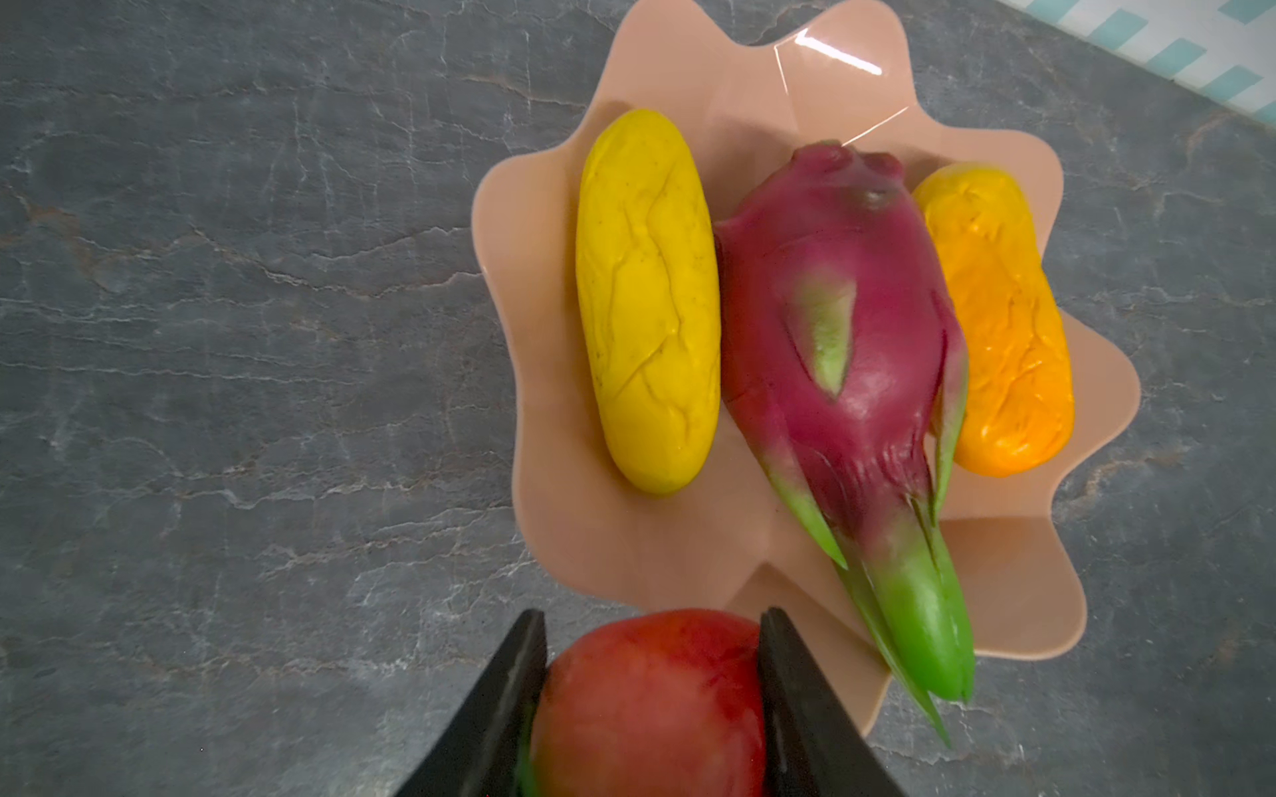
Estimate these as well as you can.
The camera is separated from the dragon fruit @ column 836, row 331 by 13.1 cm.
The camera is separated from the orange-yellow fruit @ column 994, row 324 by 16.5 cm.
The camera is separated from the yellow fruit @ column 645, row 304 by 14.0 cm.
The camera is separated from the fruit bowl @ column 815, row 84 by 19.7 cm.
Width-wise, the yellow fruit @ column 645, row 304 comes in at 4.6 cm.
